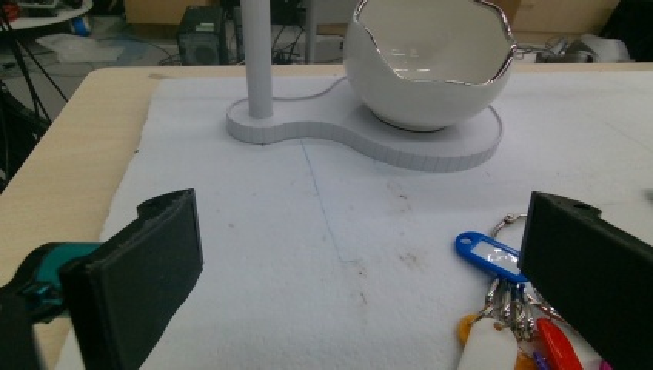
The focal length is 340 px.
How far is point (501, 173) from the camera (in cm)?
27.4
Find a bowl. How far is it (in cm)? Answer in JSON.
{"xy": [428, 48], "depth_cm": 31.5}
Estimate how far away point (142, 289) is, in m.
0.061
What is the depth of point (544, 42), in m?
2.595
